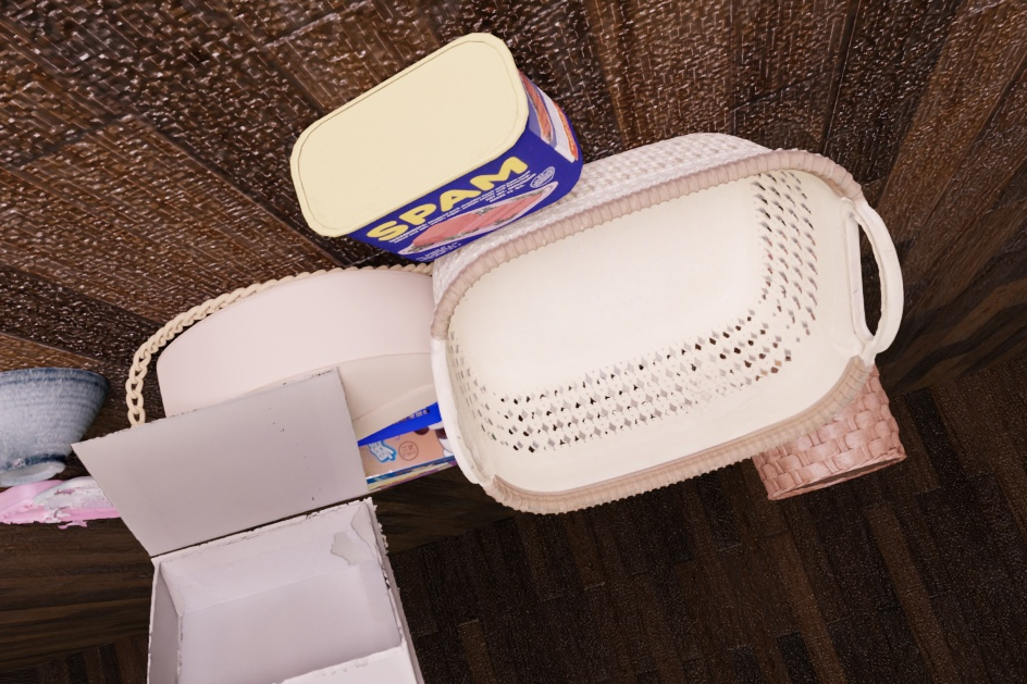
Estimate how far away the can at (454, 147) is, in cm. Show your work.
Opposite edges: (314, 231), (548, 95)
True span ≈ 13.0 cm
Span in the image = √((548 − 314)² + (231 − 95)²) = 271 px
Focal length ≈ 1000 px
Distance = focal length × true span / span in the image = 1000 × 13.0 / 271 = 48.0 cm
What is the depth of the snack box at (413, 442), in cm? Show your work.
Opposite edges: (362, 461), (447, 434)
True span ≈ 8.8 cm
Span in the image = √((447 − 362)² + (461 − 434)²) = 89 px
Distance = focal length × true span / span in the image = 1000 × 8.8 / 89 = 98.9 cm
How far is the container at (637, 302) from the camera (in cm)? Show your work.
Opposite edges: (432, 322), (899, 322)
True span ≈ 27.2 cm
Span in the image = 899 − 432 = 467 px
Distance = focal length × true span / span in the image = 1000 × 27.2 / 467 = 58.2 cm
